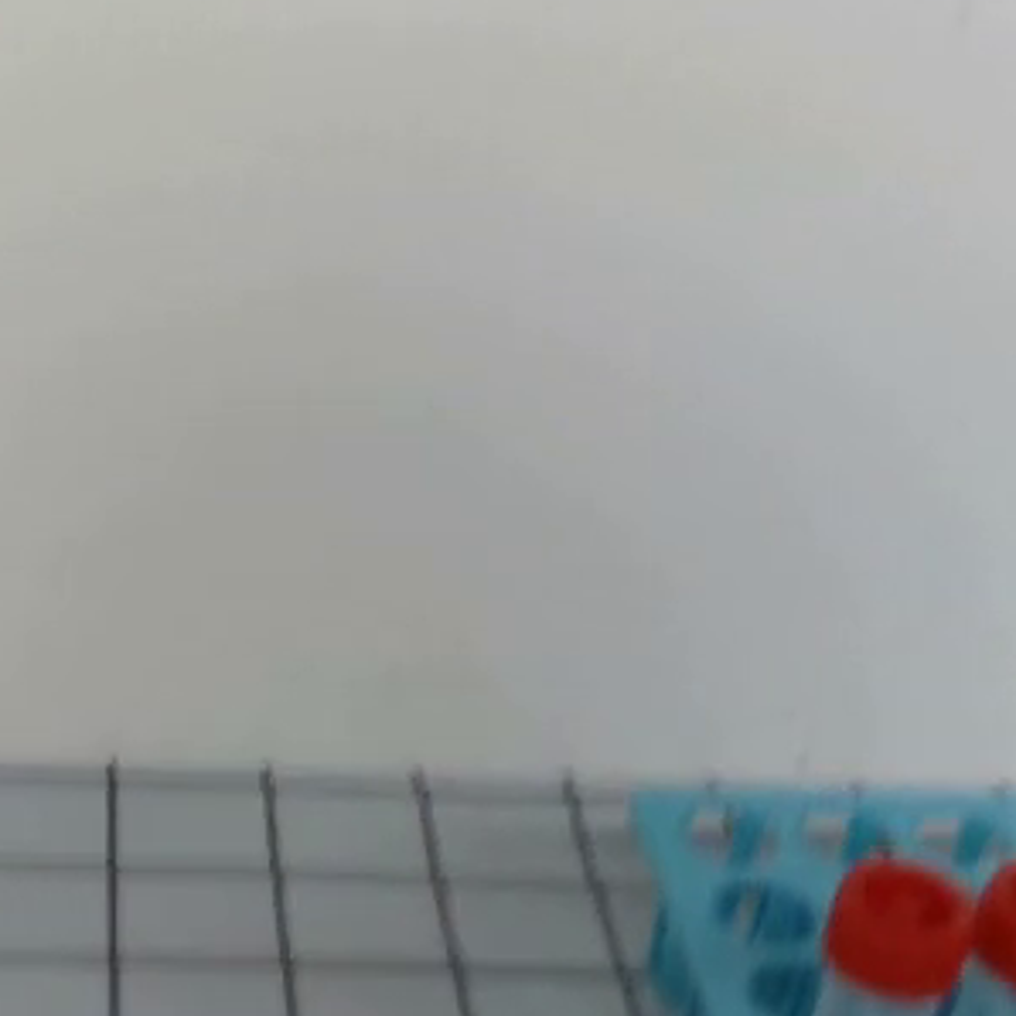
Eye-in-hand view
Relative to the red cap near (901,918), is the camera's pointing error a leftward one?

Yes

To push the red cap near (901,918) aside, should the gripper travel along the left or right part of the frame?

Right

